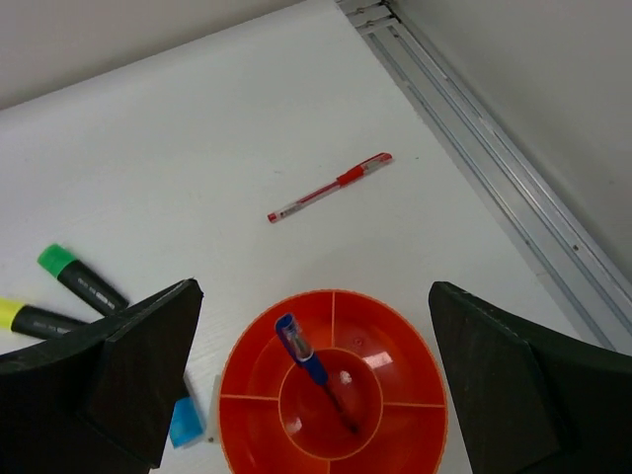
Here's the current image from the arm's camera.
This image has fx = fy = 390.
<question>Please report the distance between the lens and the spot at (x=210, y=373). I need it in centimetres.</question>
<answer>34.7</answer>
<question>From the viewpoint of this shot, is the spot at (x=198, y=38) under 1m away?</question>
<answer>Yes</answer>
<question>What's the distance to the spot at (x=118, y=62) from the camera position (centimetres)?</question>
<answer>50.6</answer>
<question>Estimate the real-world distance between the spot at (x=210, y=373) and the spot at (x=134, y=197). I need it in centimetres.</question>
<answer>20.8</answer>
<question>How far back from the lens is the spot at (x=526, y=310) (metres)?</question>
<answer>0.356</answer>
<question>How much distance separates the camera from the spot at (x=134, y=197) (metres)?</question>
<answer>0.422</answer>
